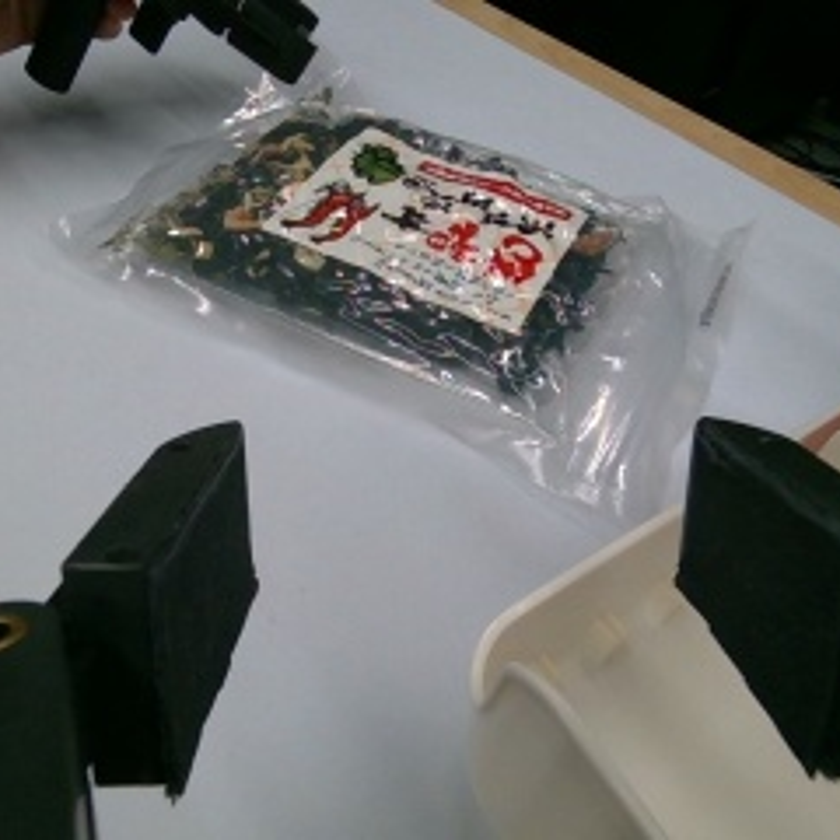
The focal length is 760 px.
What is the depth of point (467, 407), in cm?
29.0
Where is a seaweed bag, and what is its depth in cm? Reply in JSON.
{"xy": [334, 222], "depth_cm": 33.3}
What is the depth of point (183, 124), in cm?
42.5
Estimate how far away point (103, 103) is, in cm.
43.3
